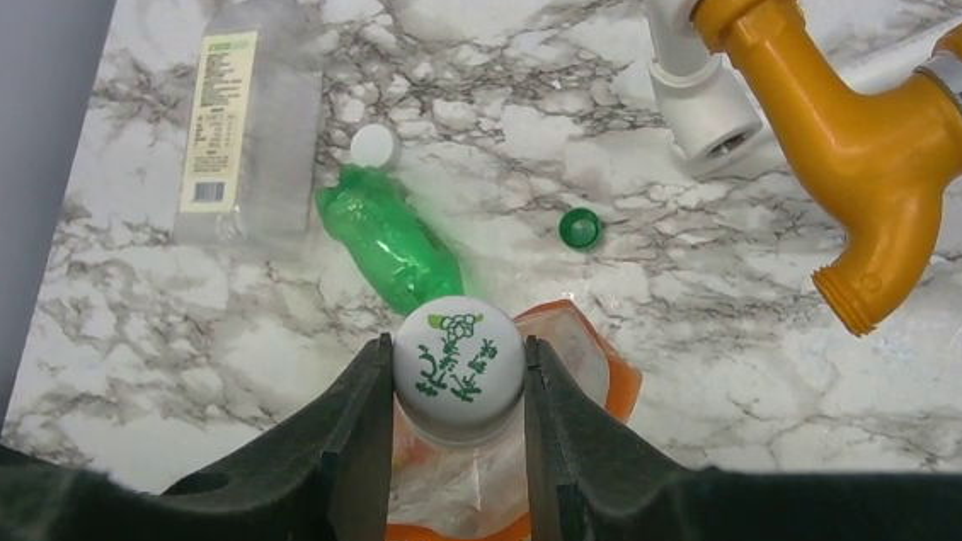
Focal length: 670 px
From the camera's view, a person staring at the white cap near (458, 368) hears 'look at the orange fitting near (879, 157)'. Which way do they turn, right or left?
right
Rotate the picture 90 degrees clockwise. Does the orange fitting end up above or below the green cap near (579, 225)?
below
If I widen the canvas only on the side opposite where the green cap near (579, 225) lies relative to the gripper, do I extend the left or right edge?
left
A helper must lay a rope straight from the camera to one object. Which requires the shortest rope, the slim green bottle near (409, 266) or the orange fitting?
the orange fitting
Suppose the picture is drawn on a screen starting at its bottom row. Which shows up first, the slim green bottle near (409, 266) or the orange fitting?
the slim green bottle
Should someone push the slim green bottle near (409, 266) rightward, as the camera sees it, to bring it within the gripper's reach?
yes
